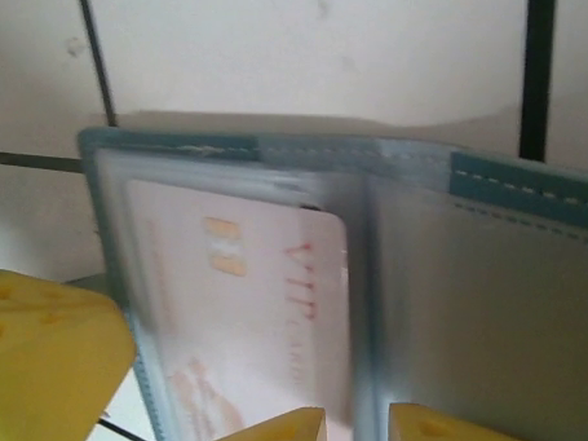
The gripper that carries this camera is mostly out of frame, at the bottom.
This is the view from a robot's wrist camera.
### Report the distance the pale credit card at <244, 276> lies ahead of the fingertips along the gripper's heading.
Around 0.028 m

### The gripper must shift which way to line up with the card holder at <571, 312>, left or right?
Right

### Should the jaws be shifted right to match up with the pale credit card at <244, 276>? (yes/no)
No

